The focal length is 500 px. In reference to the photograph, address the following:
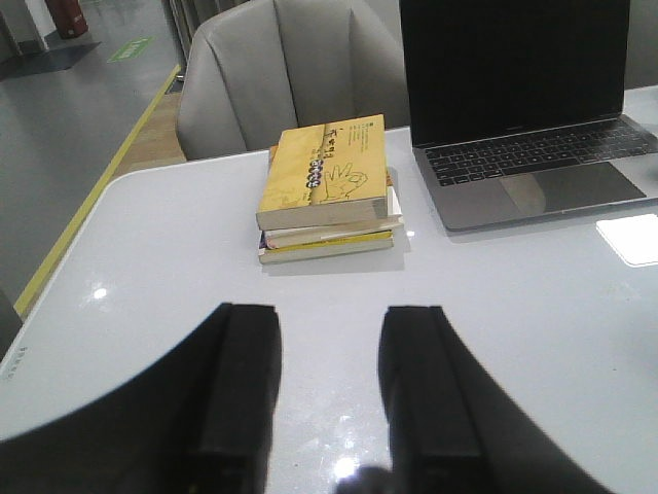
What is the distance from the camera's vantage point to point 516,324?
0.45 metres

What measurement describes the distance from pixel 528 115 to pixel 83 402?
651 millimetres

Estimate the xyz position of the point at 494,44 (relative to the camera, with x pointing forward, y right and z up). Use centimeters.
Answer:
(68.1, 22.0, 24.0)

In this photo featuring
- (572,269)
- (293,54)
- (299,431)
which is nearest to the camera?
(299,431)

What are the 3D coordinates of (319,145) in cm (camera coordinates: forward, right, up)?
(66.0, -1.4, 10.3)

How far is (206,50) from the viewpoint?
1.00 m

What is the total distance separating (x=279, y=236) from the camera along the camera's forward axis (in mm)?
564

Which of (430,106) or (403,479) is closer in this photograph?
(403,479)

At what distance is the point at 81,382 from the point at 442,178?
0.47 m

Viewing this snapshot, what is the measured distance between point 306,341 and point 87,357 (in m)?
0.22

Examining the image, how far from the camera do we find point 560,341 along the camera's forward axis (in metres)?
0.43

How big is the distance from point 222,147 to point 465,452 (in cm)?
98.4

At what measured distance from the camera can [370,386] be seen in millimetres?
421

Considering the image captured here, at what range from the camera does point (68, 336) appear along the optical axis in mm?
527

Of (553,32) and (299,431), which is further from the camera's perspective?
(553,32)

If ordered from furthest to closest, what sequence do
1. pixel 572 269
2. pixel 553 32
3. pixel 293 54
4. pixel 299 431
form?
1. pixel 293 54
2. pixel 553 32
3. pixel 572 269
4. pixel 299 431

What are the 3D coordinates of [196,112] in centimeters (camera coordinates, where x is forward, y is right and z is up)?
(96.4, -25.4, 21.2)

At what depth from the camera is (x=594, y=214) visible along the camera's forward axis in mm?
562

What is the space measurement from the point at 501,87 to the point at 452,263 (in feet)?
1.02

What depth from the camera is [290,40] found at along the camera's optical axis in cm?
104.5

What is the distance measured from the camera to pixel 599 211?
563mm

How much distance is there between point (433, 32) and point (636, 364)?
1.528ft

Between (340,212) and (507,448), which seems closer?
(507,448)
